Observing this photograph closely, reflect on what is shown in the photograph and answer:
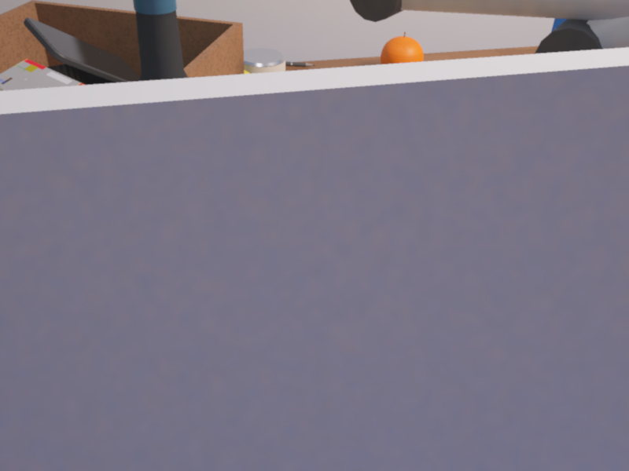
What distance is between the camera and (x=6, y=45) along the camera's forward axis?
2.572ft

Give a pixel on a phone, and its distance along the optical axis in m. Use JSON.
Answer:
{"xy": [81, 53], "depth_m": 0.702}

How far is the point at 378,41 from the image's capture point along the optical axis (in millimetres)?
1346

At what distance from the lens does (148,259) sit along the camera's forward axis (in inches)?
9.90

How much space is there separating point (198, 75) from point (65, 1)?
625mm

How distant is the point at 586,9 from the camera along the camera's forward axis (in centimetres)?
60.4

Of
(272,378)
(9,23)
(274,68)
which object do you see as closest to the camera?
(272,378)

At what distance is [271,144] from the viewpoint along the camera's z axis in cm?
23.6

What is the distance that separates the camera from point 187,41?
806 mm

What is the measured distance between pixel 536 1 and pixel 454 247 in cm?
44.0

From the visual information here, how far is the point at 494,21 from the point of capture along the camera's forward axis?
139.5 centimetres

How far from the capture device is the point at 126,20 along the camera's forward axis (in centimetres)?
80.8

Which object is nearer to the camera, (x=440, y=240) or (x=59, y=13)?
(x=440, y=240)

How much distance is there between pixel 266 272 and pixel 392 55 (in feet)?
2.84

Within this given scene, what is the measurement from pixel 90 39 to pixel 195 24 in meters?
0.16

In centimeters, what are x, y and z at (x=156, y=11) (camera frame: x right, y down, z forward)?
(-11.0, -15.6, 42.5)

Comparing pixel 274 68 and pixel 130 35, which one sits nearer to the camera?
pixel 130 35

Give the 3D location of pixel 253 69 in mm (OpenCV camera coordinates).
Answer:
(-104, -285, 1046)
